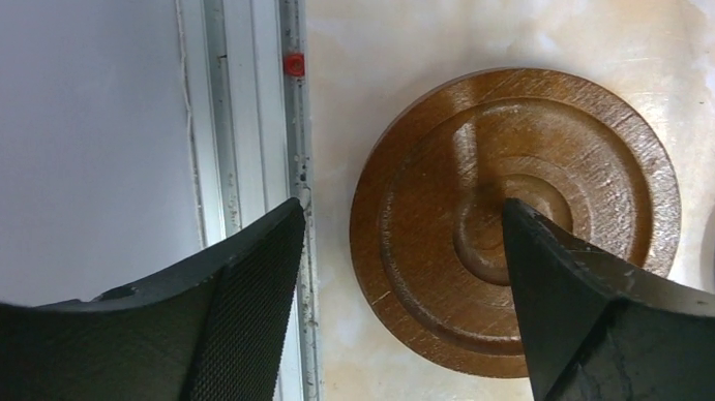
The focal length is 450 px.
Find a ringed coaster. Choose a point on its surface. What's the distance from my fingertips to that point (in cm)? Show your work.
Where the fingertips would meet: at (402, 211), depth ~ 14.9 cm
Ringed coaster: at (518, 132), depth ~ 14.3 cm
Forward = object depth - fingertip depth = 14.3 - 14.9 = -0.6 cm
Right of the fingertips ~ 3.7 cm
Down from the fingertips ~ -2.6 cm
Total distance = sqrt(forward**2 + right**2 + down**2) = sqrt((-0.6)**2 + 3.7**2 + (-2.6)**2) = 4.6 cm
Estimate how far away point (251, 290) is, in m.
0.10
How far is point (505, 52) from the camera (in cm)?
14.4
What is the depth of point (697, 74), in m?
0.15
